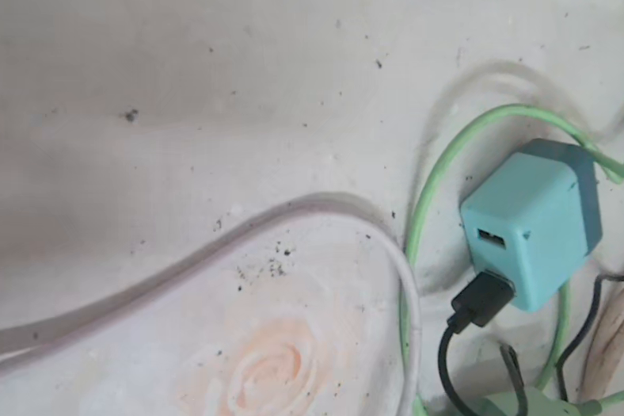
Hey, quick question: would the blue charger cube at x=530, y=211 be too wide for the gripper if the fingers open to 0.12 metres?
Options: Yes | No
No
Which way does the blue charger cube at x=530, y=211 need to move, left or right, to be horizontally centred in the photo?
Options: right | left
left
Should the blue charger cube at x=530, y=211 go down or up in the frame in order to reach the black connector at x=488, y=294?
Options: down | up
down
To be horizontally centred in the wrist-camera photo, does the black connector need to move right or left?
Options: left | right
left
